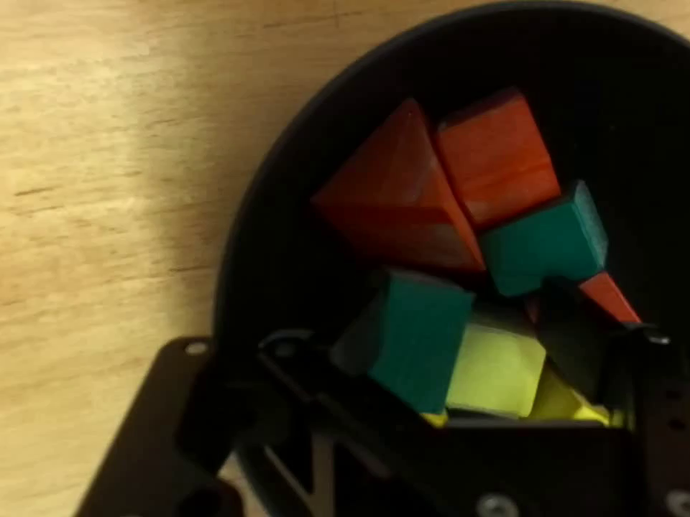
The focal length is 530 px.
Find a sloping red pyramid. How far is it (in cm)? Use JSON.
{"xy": [403, 207], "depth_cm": 14.9}
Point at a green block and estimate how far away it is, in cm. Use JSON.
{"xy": [426, 345], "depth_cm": 15.1}
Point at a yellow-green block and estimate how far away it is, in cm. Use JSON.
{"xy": [496, 370], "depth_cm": 16.6}
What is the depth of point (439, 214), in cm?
14.8
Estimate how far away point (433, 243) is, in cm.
15.7
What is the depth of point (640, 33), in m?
0.135
